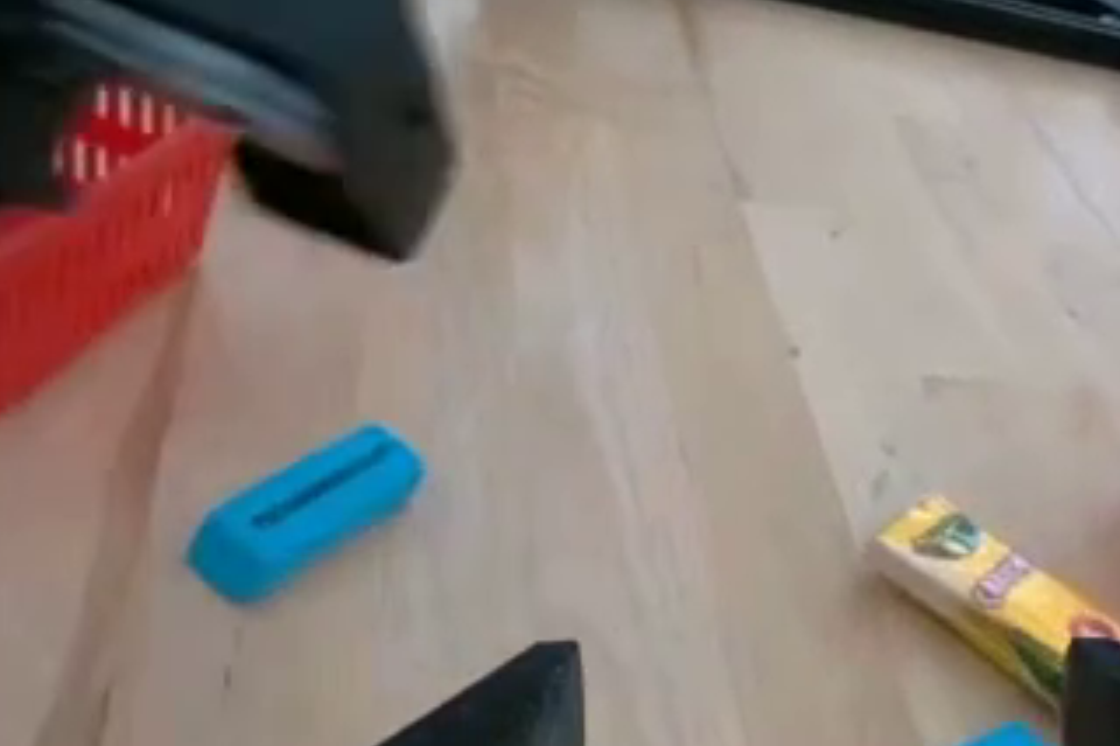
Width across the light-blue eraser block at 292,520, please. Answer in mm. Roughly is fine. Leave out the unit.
22

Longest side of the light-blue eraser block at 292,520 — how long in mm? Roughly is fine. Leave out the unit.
59

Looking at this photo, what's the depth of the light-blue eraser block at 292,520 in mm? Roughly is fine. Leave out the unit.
269

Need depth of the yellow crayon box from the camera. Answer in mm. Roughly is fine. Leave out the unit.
301

